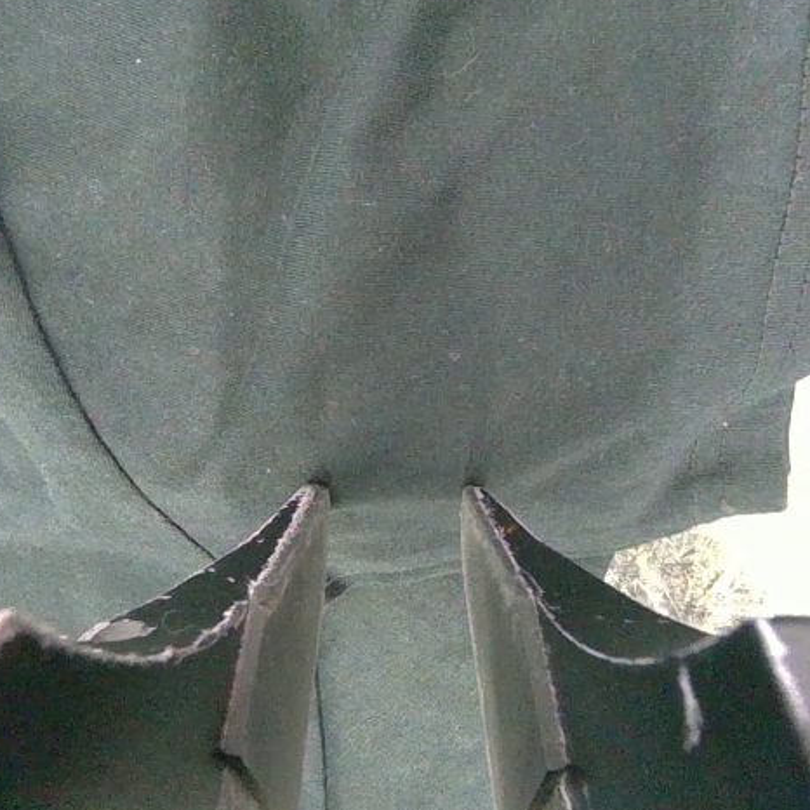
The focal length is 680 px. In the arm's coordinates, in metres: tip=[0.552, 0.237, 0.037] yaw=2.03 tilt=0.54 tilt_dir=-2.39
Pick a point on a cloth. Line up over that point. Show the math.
Cloth: pixel (190, 252)
Spot straight below the gripper: (396, 489)
Gap right in the picture ≈ -0.040 m
Gap up in the picture ≈ 0.053 m
Picture right, in the arm's axes = (cos(yaw), sin(yaw)) = (cos(2.03), sin(2.03)) = (-0.443, 0.896)
Picture up, in the arm's axes = (-sin(yaw), cos(yaw)) = (-0.896, -0.443)
Move = gap right · picture right + gap up · picture up = -0.040 · (-0.443, 0.896) + 0.053 · (-0.896, -0.443) = (-0.030, -0.059) m
Target = tip + move = (0.552, 0.237) + (-0.030, -0.059) = (0.522, 0.178) m
Length of the move = √((-0.030)² + (-0.059)²) = 0.066 m
Lined up before moving (within 0.02 m)? 0.066 ≥ 0.02, so no
